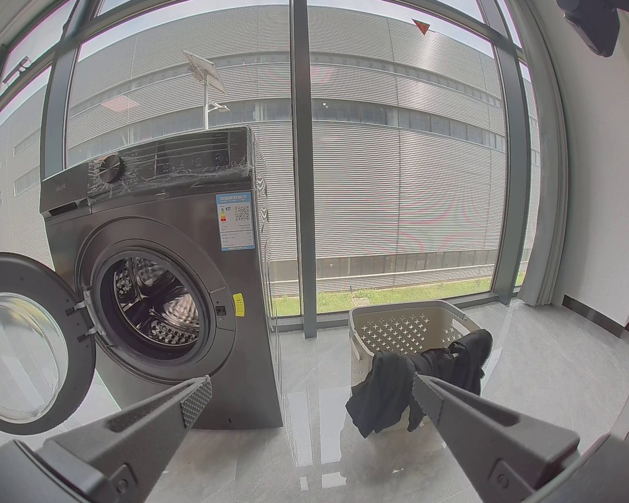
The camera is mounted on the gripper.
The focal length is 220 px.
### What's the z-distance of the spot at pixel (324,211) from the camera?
110 cm

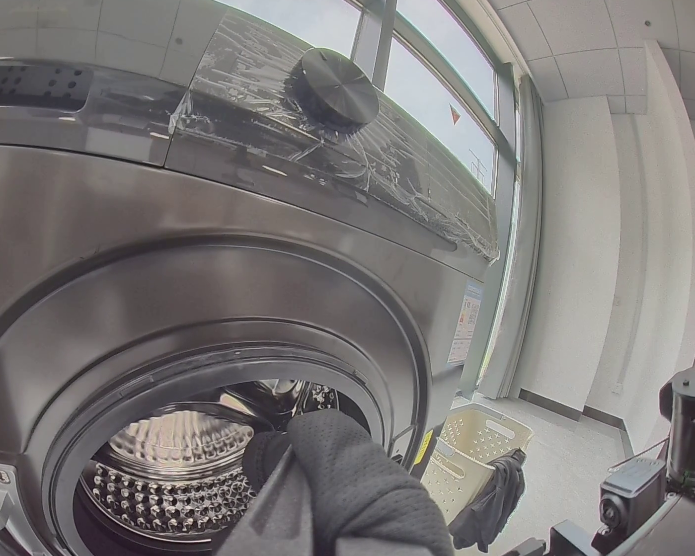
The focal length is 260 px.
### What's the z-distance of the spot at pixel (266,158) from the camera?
14 cm

